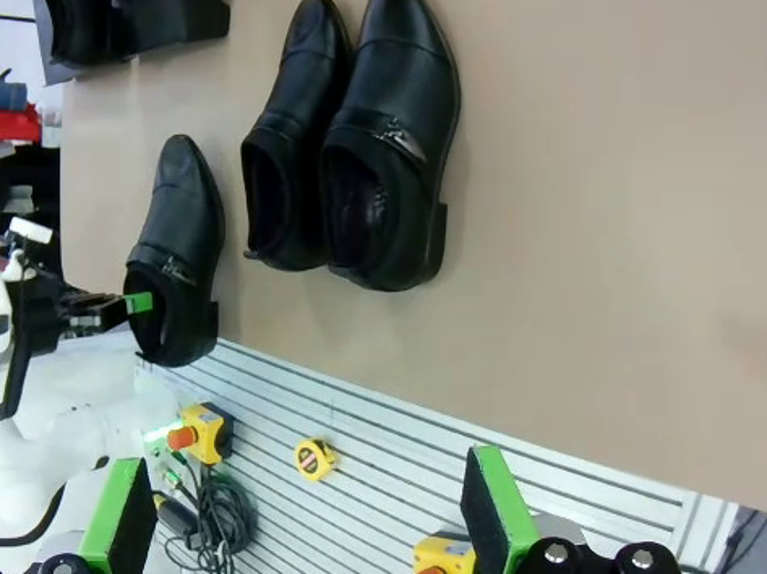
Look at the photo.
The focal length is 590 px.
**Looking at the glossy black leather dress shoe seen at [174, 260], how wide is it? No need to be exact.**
100 mm

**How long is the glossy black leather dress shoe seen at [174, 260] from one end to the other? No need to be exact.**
279 mm

